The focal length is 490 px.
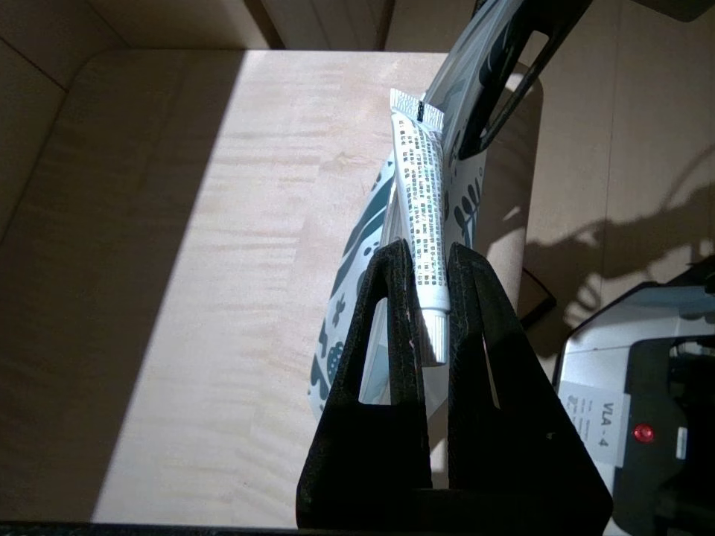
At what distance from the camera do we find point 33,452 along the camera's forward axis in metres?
0.299

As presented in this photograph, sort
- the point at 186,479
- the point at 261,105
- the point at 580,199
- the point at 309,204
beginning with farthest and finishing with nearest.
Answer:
the point at 580,199 > the point at 261,105 > the point at 309,204 > the point at 186,479

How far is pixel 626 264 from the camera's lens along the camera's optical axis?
0.971 meters

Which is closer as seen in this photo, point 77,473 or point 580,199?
point 77,473

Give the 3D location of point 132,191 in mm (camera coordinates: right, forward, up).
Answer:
(-156, 346, 53)

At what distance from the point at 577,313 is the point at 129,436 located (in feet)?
2.938

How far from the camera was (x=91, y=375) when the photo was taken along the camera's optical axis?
30.7 centimetres

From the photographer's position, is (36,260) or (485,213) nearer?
(485,213)

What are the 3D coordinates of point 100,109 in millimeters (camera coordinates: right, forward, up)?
(-195, 380, 120)

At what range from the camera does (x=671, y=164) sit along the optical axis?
3.313ft

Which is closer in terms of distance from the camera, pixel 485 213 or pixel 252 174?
pixel 485 213

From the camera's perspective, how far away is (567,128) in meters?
1.086

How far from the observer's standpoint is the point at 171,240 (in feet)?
1.064

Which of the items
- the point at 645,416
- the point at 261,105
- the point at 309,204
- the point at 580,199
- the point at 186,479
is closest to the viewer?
the point at 186,479

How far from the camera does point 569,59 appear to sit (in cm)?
113.8

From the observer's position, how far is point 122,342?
12.17 inches

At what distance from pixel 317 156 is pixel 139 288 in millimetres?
142

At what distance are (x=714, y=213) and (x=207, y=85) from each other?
104.4 centimetres

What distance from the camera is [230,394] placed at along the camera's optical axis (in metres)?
0.279

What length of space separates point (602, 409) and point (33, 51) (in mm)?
755

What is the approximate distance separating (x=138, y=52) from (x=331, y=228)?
0.231 metres

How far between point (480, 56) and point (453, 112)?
2.1 cm

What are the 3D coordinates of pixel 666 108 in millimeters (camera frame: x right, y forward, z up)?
(695, 1049, 360)
